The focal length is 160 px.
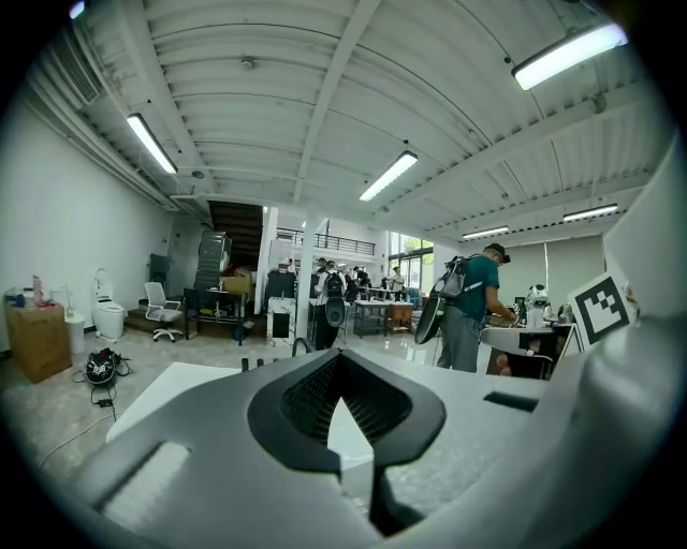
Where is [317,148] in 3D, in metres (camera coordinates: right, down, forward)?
(-0.314, -1.625, 1.809)

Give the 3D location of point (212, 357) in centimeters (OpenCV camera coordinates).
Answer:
(-178.2, 118.0, 173.5)

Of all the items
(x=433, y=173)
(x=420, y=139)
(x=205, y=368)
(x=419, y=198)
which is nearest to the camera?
(x=205, y=368)

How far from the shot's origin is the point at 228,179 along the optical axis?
7.872 ft

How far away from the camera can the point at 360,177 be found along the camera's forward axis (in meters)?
2.398

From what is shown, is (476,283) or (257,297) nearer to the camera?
(476,283)

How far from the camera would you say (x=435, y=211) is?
126.41 inches

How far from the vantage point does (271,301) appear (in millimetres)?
2479

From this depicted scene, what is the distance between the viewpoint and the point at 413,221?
392.8 centimetres

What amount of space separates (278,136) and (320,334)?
2914mm

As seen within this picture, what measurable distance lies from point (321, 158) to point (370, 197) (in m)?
0.954

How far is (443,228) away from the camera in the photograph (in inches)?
153.65

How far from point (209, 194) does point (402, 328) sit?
5.167 meters

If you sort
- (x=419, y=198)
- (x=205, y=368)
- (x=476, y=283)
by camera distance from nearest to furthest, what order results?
(x=205, y=368), (x=476, y=283), (x=419, y=198)

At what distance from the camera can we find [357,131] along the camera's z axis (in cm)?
149.3

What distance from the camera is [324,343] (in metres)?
2.621

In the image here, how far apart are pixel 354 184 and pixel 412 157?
1337 mm

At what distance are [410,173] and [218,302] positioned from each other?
12.476 feet

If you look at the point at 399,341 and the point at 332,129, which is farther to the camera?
the point at 399,341

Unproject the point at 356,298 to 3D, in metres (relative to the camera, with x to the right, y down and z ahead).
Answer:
(0.369, 0.623, 3.788)

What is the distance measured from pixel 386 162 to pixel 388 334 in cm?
353.3

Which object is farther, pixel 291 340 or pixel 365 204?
pixel 365 204

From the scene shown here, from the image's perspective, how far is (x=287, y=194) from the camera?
9.820 ft
